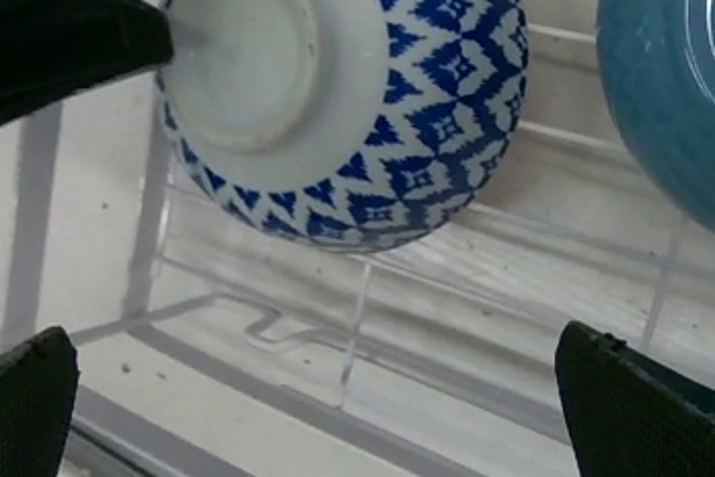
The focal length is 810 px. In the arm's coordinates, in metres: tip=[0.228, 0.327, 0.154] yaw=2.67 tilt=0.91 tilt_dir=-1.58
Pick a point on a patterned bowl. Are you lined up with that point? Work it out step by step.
Patterned bowl: pixel (348, 54)
Going straight down, the gripper lands at: (531, 254)
Offset right in the picture ~ -0.017 m
Offset up in the picture ~ 0.056 m
Picture right, in the arm's axes = (cos(yaw), sin(yaw)) = (cos(2.67), sin(2.67)) = (-0.891, 0.454)
Picture up, in the arm's axes = (-sin(yaw), cos(yaw)) = (-0.454, -0.891)
Move = offset right * picture right + offset up * picture up = -0.017 * (-0.891, 0.454) + 0.056 * (-0.454, -0.891) = (-0.010, -0.058) m
New position = tip + move = (0.228, 0.327) + (-0.010, -0.058) = (0.218, 0.269) m
Length of the move = sqrt((-0.010)**2 + (-0.058)**2) = 0.059 m
Lined up (within 0.02 m)? 0.059 >= 0.02, so no
